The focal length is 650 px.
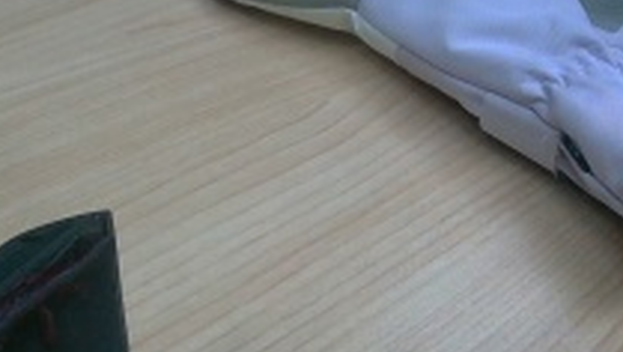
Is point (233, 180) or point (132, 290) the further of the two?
point (233, 180)

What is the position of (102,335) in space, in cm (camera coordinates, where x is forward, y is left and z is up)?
(8.1, 2.6, -2.0)

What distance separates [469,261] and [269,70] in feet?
0.374

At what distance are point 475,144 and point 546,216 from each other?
36 mm

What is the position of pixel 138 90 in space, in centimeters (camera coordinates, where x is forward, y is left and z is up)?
(23.9, 6.1, 3.0)

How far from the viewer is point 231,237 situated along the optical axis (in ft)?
0.579

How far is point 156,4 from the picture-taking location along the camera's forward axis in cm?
29.2

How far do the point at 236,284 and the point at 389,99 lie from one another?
0.088 m

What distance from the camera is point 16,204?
7.80 inches

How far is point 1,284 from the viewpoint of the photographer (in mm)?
69

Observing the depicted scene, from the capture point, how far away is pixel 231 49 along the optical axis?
0.836 feet

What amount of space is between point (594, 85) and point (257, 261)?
9.7 centimetres

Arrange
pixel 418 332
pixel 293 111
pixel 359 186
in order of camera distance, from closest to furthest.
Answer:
pixel 418 332
pixel 359 186
pixel 293 111

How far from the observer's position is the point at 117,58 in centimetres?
25.8

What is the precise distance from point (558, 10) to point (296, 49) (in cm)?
10.2

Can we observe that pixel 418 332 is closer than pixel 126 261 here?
Yes

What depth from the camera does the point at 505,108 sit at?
0.179 meters

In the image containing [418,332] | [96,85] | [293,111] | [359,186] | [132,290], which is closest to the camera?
[418,332]

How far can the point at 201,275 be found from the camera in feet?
0.548

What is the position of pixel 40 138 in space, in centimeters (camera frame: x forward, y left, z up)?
(22.3, 8.9, 1.2)

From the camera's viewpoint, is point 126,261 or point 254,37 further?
point 254,37

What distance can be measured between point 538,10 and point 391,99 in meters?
0.056

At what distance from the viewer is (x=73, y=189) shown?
0.656 feet
